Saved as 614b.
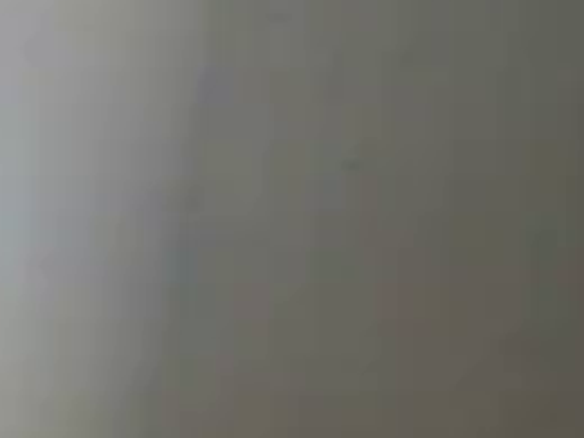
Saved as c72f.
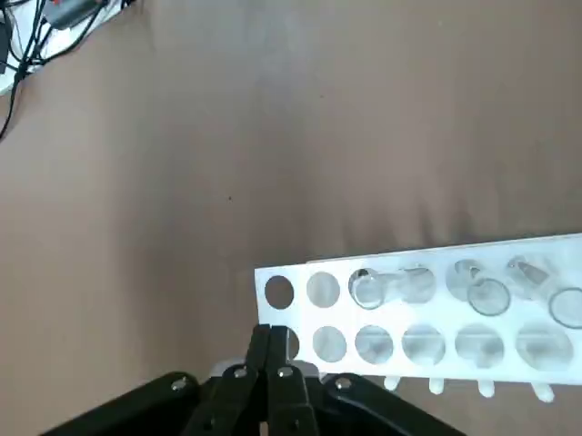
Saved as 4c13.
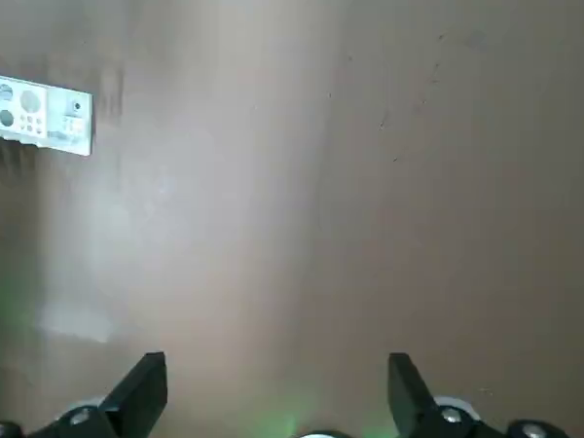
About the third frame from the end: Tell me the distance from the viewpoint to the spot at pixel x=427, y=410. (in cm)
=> 60.4
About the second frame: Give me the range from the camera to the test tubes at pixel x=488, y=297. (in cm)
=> 18.1
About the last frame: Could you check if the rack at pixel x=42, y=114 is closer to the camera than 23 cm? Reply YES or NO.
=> NO
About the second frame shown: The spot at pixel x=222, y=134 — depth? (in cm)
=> 38.0
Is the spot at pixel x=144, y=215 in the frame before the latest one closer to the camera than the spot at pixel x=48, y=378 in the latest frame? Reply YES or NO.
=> YES
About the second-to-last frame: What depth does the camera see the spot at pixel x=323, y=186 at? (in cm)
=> 32.6
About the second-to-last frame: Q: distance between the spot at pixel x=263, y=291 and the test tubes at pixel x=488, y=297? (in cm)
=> 13.7
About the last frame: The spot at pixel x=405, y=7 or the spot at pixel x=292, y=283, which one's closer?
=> spot at pixel x=405, y=7
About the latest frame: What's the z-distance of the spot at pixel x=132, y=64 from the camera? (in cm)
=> 58.7
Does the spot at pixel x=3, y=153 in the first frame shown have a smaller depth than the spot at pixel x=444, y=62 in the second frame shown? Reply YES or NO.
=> NO
